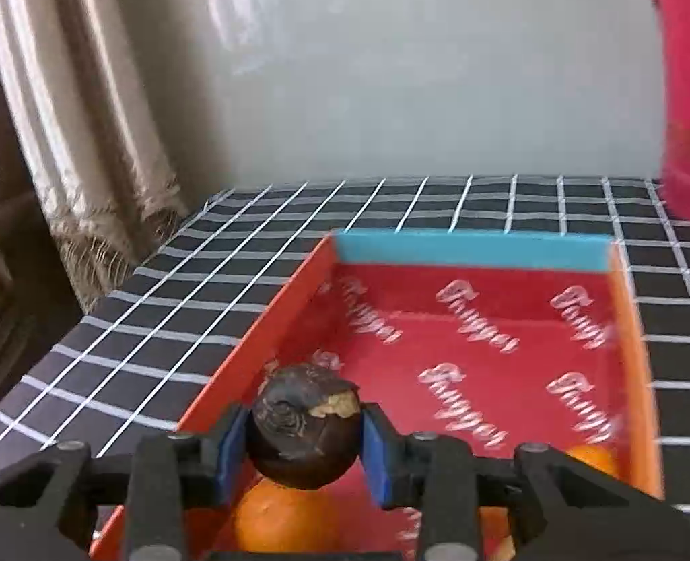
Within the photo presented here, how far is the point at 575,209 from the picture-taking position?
391 mm

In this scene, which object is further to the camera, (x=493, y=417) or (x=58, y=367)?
(x=58, y=367)

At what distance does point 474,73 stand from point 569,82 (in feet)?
0.308

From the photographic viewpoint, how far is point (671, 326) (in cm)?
24.7

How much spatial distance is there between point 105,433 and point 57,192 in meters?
0.386

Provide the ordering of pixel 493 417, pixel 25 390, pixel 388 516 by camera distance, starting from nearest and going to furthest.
pixel 388 516, pixel 493 417, pixel 25 390

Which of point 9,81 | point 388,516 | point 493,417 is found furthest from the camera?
point 9,81

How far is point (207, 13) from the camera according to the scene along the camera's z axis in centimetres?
51.0

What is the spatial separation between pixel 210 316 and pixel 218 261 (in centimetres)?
8.8

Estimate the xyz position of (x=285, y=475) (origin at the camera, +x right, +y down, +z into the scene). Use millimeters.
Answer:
(-15, 50, 123)

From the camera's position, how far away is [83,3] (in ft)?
1.465

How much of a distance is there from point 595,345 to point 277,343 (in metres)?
0.167

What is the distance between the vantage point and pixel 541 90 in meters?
0.437

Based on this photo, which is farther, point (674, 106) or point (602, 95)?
point (602, 95)

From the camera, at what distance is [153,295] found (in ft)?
1.284

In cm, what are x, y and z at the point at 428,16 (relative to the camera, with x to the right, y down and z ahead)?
(8.5, -25.7, 43.8)

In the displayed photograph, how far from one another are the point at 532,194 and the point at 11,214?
2.027 feet

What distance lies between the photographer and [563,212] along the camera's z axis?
390 millimetres

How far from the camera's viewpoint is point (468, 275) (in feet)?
0.898

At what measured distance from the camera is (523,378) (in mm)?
237

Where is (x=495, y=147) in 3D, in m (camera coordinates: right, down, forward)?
(0.154, -0.135, 0.485)

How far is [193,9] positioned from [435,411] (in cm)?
52.1

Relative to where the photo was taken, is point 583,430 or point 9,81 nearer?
point 583,430
